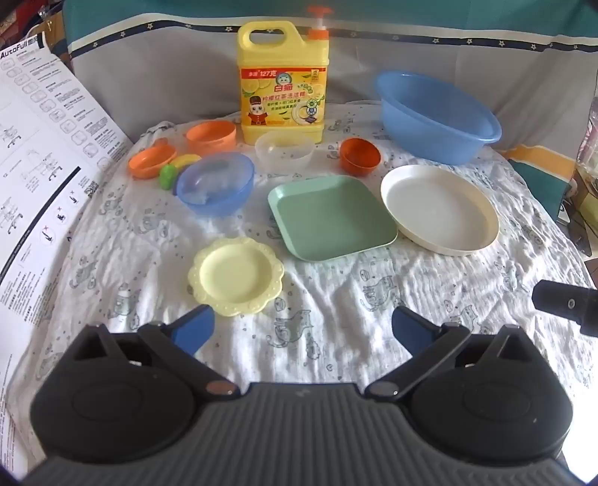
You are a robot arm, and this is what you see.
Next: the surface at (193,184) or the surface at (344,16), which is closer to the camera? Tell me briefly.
Going with the surface at (193,184).
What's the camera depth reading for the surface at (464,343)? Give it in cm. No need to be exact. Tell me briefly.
Approximately 8 centimetres.
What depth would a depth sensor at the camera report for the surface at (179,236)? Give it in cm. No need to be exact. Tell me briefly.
33 centimetres from the camera.
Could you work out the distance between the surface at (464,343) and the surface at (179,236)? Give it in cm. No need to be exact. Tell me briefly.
It comes to 33 centimetres.
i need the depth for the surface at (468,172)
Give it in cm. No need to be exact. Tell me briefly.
Somewhere near 45 centimetres.
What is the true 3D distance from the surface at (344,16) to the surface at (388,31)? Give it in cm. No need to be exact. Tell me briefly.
Just about 10 centimetres.
